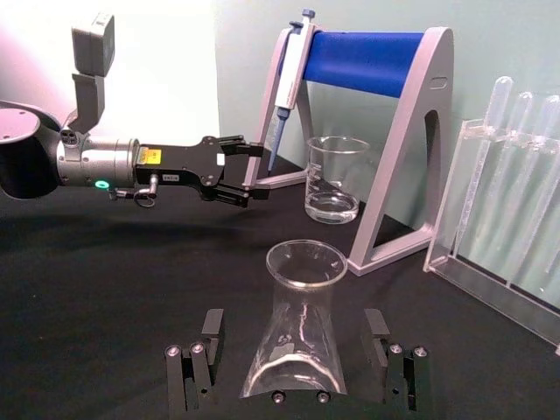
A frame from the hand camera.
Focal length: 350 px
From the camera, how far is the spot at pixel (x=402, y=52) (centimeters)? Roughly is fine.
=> 37 cm
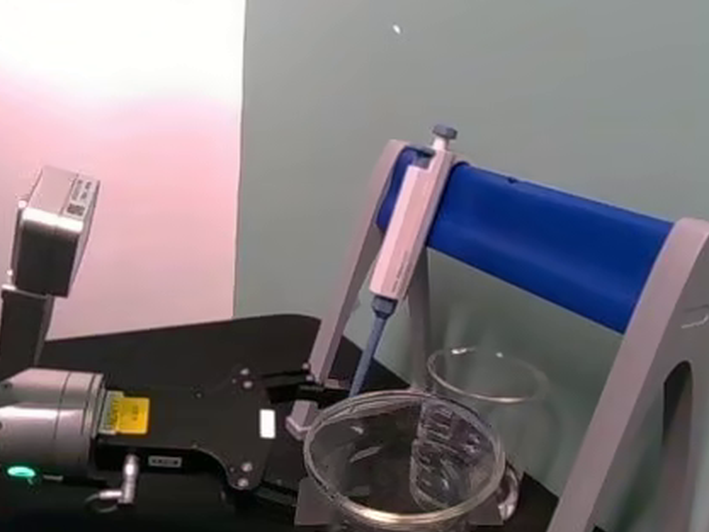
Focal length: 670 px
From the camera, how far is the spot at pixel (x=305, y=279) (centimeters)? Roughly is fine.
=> 94 cm
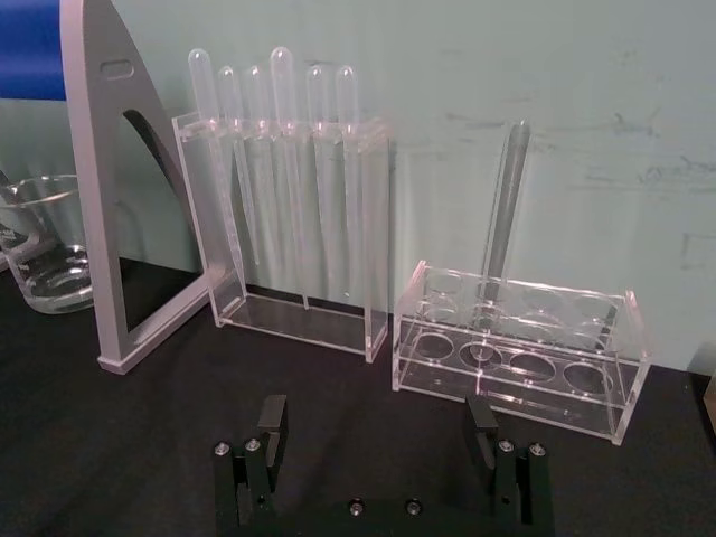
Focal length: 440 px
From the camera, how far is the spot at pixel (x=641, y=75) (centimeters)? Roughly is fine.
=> 27 cm
